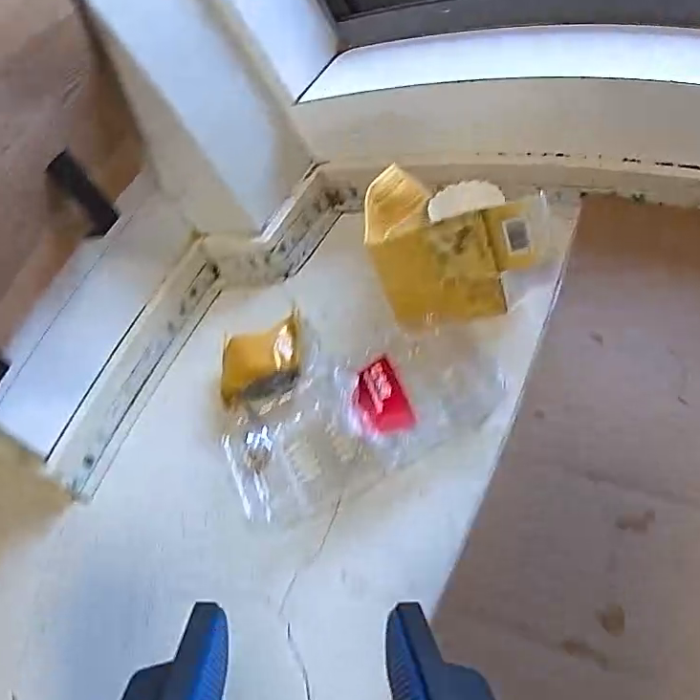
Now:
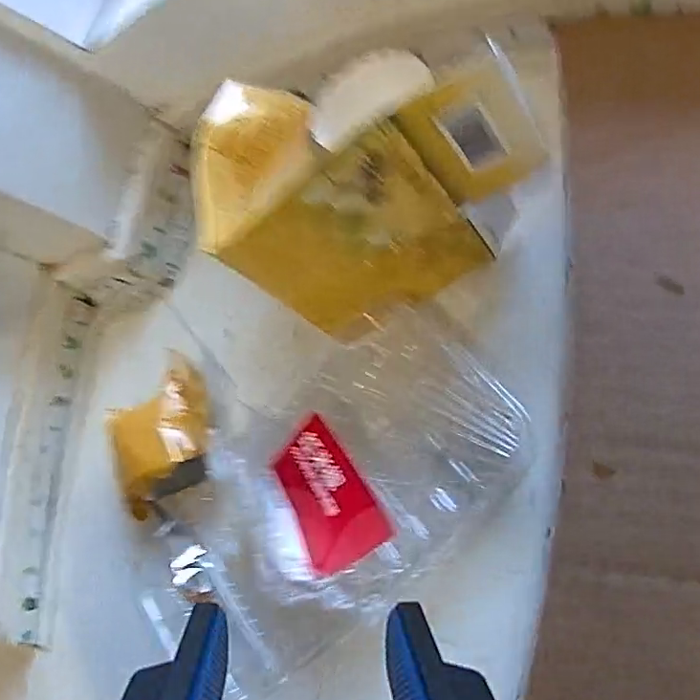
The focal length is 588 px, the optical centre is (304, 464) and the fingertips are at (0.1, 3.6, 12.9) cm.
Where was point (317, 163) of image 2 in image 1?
[429, 223]
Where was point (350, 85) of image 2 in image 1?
[455, 192]
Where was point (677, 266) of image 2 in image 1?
[609, 334]
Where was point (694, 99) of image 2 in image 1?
[647, 253]
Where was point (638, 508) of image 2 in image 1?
[554, 437]
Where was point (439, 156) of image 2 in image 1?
[497, 240]
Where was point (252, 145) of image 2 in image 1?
[394, 200]
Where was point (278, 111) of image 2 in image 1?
[412, 190]
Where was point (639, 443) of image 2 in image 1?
[563, 407]
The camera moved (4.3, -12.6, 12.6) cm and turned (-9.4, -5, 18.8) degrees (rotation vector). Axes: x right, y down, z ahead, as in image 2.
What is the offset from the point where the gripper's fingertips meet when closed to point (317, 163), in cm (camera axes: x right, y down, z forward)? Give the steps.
Match in image 1: (429, 223)
Lens distortion: too large to triangulate
Depth: about 16.6 cm
Right of the camera: about 0.4 cm
Down from the camera: about -9.4 cm
From the fingertips = (right, down, depth) - fingertips = (0.4, -9.4, 16.6) - (0.1, 3.6, 12.9) = (0.3, -13.0, 3.7) cm
Would closing now pinch that exact spot? no
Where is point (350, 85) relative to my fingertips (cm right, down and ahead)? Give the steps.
Match in image 1: (455, 192)
Lens distortion: large, but it mostly cancels out here
With the camera's turn undone = (455, 192) rotated by (9.4, 5, -18.8) degrees = (403, 9)
Parallax in y = 9 - 85 = -76 px
Pixels from centre = 9 - 464 = -455 px
Depth = (focal length * move down - pixels from centre * move ahead) / parallax = (588 * (-12.6) - (-455) * 12.6) / (-76) = (-7408.8 - (-5733)) / (-76) = -1675.8 / (-76) = 22.1 cm
Right of the camera: about 2.0 cm
Down from the camera: about -16.8 cm
From the fingertips = (right, down, depth) - fingertips = (2.0, -16.8, 22.1) - (0.1, 3.6, 12.9) = (1.9, -20.4, 9.2) cm
Would closing now pinch that exact spot? no
